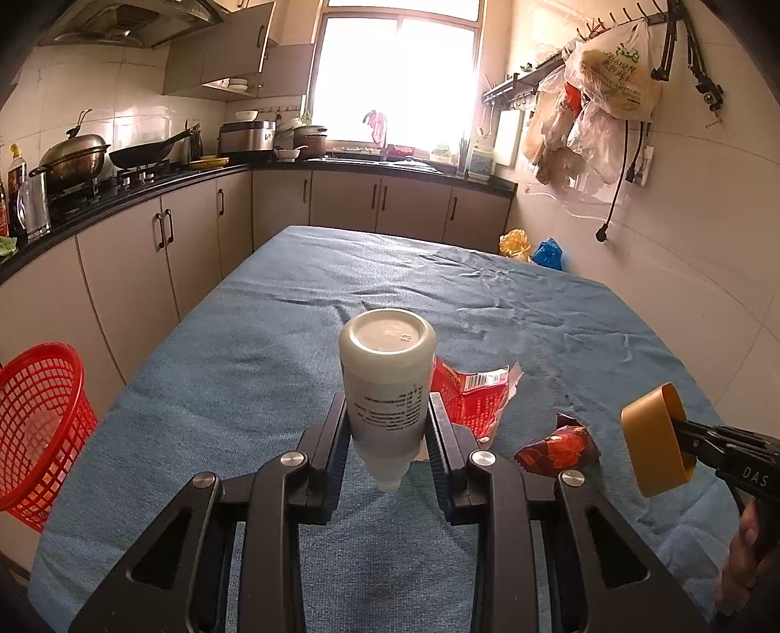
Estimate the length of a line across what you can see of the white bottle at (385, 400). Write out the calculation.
Real size ≈ 2.6 cm
Edge pixels: (346, 400), (427, 400)
Size in the image = 427 − 346 = 81 px
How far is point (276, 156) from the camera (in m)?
1.459
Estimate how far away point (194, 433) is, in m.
0.153
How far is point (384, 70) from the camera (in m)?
1.526
